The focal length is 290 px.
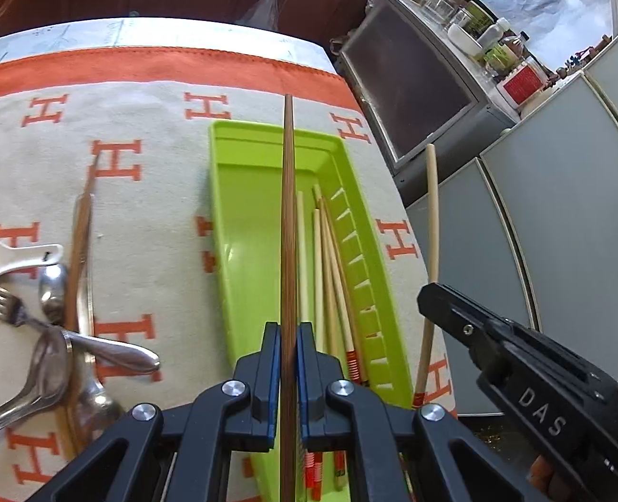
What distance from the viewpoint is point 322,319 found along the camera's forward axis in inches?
8.56

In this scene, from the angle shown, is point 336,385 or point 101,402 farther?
point 101,402

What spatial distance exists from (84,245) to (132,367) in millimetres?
90

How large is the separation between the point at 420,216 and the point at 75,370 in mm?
722

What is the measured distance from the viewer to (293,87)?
0.32 m

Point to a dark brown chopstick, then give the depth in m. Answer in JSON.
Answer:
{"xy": [288, 218], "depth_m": 0.133}

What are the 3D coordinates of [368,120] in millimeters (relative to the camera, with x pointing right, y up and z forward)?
(183, 388, 803)

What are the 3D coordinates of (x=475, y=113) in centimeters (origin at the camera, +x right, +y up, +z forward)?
(36.6, 29.6, 51.2)

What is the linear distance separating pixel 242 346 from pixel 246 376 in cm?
10.7

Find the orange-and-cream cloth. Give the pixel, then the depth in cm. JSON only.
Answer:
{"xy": [145, 218], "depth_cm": 18.9}

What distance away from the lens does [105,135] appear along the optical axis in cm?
19.4

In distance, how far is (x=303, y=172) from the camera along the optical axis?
268 millimetres

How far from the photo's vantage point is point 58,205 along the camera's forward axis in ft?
0.52

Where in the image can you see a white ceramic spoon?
[2, 256]

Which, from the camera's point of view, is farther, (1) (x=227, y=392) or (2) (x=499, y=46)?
(2) (x=499, y=46)

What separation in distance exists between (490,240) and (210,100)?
556mm

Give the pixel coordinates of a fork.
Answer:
(2,302)

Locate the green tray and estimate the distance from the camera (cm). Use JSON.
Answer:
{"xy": [245, 256], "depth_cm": 21.3}

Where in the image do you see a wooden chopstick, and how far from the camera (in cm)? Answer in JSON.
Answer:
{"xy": [80, 242], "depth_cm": 15.1}

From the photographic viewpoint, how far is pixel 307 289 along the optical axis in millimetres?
225

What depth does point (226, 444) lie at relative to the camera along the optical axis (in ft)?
0.21

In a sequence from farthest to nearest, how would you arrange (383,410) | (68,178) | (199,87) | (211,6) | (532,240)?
1. (211,6)
2. (532,240)
3. (199,87)
4. (68,178)
5. (383,410)

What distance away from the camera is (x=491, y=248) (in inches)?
20.37
